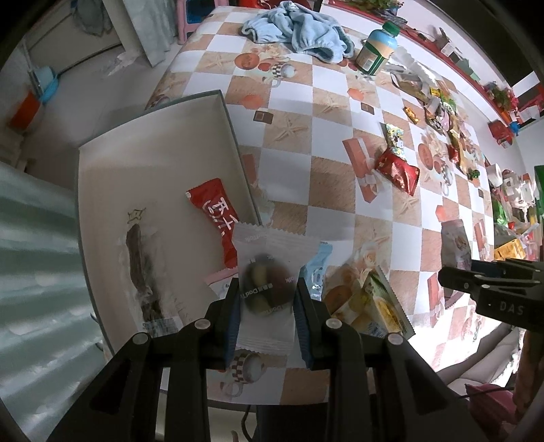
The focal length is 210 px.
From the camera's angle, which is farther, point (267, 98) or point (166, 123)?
point (267, 98)

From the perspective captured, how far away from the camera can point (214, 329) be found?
0.075 m

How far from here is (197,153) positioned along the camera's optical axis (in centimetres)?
22.5

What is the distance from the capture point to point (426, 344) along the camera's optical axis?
0.770ft

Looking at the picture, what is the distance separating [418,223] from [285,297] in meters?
0.263

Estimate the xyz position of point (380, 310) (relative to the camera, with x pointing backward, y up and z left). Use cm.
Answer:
(-19.1, -8.5, -12.3)

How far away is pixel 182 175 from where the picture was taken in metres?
0.220

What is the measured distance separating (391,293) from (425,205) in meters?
0.163

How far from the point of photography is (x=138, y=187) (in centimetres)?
21.2

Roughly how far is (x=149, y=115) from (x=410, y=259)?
396 millimetres

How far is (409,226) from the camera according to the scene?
0.252 metres

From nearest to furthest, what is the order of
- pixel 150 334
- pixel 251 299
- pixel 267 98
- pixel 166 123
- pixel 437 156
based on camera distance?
pixel 251 299 → pixel 150 334 → pixel 166 123 → pixel 267 98 → pixel 437 156

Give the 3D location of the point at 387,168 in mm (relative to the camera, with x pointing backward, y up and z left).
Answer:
(-242, 86, -163)

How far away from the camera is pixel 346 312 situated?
0.723 feet

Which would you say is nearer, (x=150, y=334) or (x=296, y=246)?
(x=296, y=246)

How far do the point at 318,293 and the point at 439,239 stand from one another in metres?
0.238

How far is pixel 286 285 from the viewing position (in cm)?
11.1
